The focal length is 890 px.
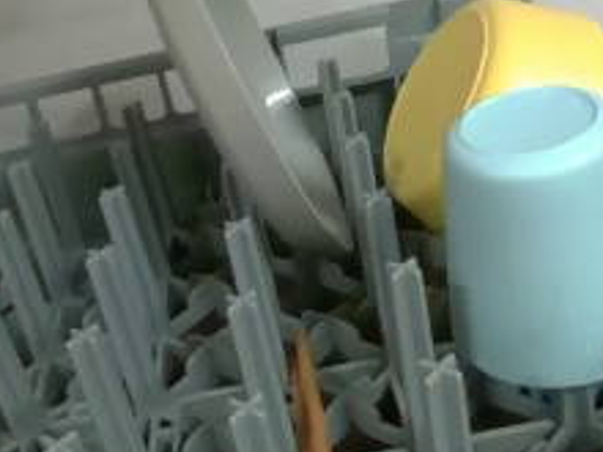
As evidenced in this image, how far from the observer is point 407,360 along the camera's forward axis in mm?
300

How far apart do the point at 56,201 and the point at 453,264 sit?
286 mm

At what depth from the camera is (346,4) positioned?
595 mm

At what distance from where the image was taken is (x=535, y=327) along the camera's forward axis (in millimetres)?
299

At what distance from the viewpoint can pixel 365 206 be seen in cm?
39.6

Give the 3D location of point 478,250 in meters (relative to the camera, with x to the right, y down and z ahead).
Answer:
(0.058, 0.008, 0.295)

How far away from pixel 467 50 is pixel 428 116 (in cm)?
3.2

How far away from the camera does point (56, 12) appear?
23.09 inches

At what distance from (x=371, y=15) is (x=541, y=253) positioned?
270 mm

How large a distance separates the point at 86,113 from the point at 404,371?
0.302 meters

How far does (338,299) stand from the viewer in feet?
1.400

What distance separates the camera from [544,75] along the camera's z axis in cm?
35.4

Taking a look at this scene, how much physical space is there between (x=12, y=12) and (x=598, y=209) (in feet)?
1.439

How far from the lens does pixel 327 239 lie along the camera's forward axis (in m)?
0.386

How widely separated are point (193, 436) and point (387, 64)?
0.279 meters

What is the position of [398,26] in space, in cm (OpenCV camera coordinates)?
(5.6, -11.5, 52.1)

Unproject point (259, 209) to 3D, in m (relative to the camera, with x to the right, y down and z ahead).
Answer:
(-0.018, -0.007, 0.371)

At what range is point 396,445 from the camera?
1.077 ft
